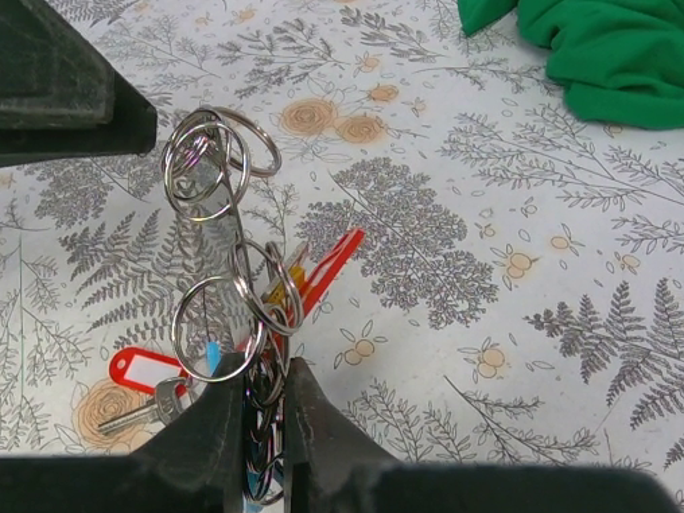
- how far is the red tag near (x=139, y=369) away from the gripper tips
[centimetres] A rough figure will do. Answer in a sentence.
- The red tag near (x=139, y=369) lies roughly 14 centimetres from the fingertips.
- Along the approach axis only, how far from the fingertips to the green cloth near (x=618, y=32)? [centimetres] A rough figure will do. Answer in a sentence.
- In the gripper's forward direction, the gap from the tips to the green cloth measures 23 centimetres.
- how far sideways is the green cloth from the tool tip
[centimetres] A rough figure will do. Answer in a sentence.
- In the left-right direction, the green cloth is displaced from the claw by 20 centimetres right.
